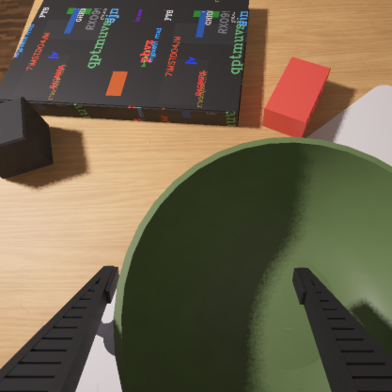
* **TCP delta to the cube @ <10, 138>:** Left 12 cm, then up 4 cm, then forward 7 cm.
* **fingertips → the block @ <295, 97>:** 12 cm.
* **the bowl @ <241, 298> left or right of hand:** Right.
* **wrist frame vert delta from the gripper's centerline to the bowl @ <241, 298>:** Down 3 cm.
